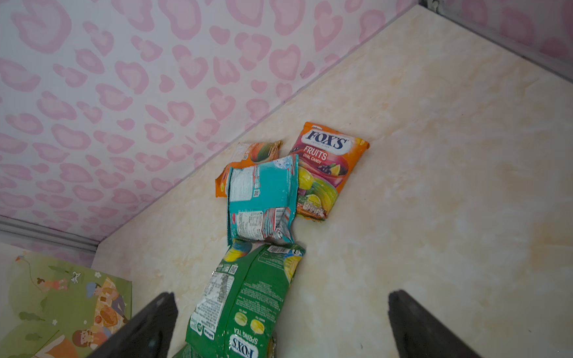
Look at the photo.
By my estimate, the orange packet at x=254, y=154 is 44.2 cm from the camera.
The 3D distance between the orange packet at x=254, y=154 and the red-orange packet at x=325, y=165 comes to 16.0 cm.
The green packet at x=240, y=304 is at a depth of 27.6 cm.
A straight line from the green packet at x=240, y=304 to point x=93, y=91 would be 50.1 cm long.
The depth of the red-orange packet at x=325, y=165 is 34.8 cm.
The estimated depth of the teal packet at x=261, y=196 from the camera is 36.9 cm.
The real-world distance between point x=47, y=234 and the teal packet at x=261, y=196 is approximately 81.5 cm.
